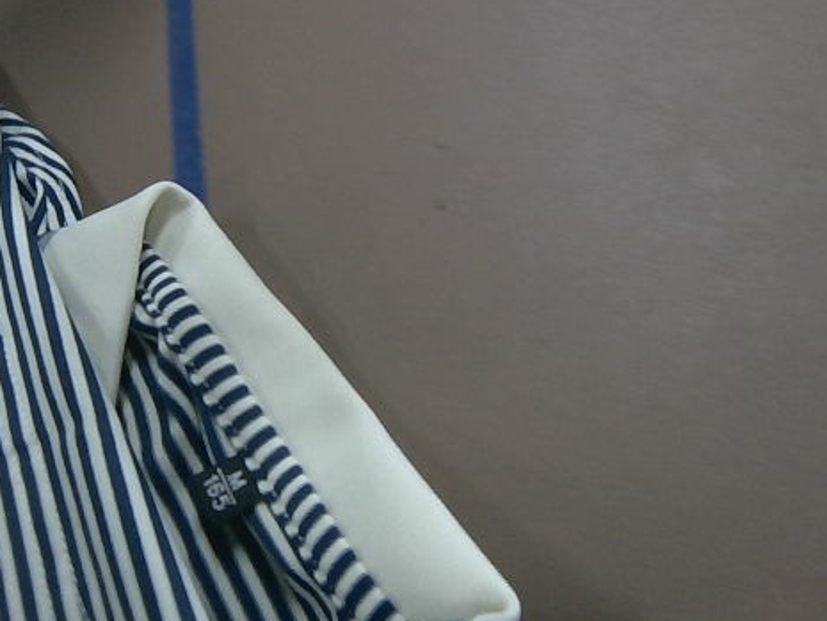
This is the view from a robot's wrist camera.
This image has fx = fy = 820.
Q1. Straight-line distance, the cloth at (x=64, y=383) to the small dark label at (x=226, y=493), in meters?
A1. 0.056m

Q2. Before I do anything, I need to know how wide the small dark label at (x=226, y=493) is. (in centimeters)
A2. 1.2cm

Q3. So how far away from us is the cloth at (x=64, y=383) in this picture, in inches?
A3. 8.2in

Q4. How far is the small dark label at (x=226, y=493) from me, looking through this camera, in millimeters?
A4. 185mm

